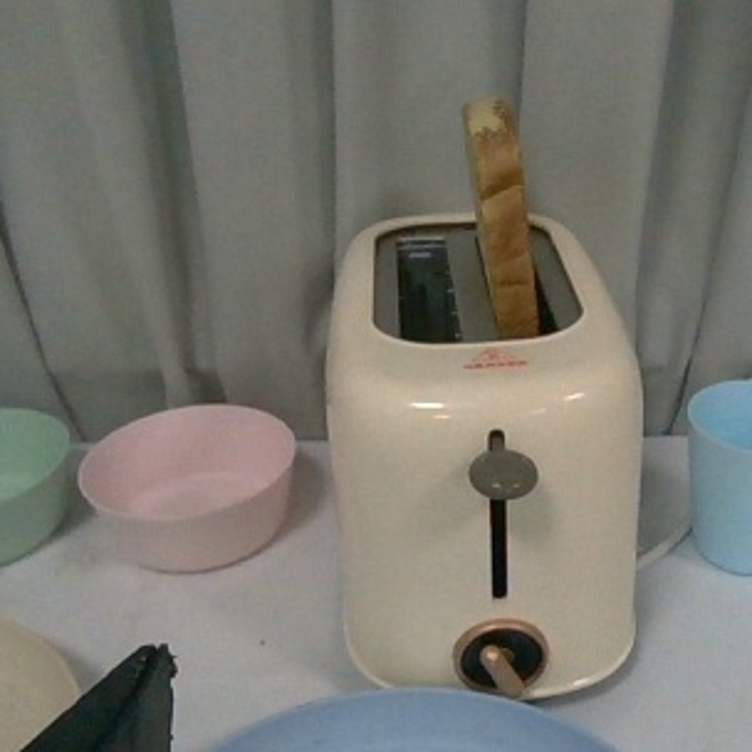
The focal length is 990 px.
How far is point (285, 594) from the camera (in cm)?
50.9
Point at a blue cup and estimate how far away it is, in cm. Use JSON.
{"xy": [748, 510], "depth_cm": 49.0}
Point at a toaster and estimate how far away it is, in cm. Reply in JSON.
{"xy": [486, 453], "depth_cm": 35.7}
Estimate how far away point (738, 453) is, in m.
0.474
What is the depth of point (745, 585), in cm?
51.0
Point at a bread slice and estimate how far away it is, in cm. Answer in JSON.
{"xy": [491, 122], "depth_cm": 40.8}
